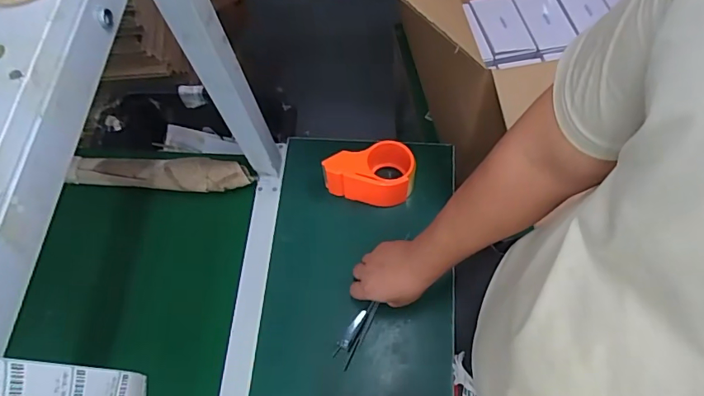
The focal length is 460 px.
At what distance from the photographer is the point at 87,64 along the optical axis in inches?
16.93

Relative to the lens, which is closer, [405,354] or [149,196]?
[405,354]

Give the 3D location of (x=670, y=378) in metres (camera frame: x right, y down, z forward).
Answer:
(0.183, 0.103, 0.241)

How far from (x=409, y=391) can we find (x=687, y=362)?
48.5 cm

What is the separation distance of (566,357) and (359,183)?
0.491 meters

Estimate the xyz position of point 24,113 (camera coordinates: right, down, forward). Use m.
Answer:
(-0.219, -0.056, 0.350)

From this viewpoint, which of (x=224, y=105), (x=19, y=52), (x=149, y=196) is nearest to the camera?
(x=19, y=52)

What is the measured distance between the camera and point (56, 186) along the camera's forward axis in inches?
14.84

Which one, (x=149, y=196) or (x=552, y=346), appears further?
(x=149, y=196)

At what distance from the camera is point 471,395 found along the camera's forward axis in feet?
1.733

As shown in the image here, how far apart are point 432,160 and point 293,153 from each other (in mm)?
248

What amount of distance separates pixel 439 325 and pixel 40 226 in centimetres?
51.8

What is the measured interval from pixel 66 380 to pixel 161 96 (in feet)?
3.280

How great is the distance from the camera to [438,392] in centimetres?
65.8

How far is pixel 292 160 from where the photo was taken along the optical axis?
849 millimetres

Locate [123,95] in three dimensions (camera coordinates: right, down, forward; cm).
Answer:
(-52.5, -23.5, 118.2)

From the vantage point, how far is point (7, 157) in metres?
0.338

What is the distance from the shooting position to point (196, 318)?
967 mm

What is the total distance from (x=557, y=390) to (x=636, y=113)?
0.654 ft

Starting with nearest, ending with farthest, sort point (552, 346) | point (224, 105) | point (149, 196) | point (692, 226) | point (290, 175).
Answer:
point (692, 226) < point (552, 346) < point (224, 105) < point (290, 175) < point (149, 196)

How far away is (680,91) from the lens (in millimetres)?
209

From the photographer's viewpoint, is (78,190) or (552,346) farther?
(78,190)

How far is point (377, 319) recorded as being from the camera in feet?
2.358
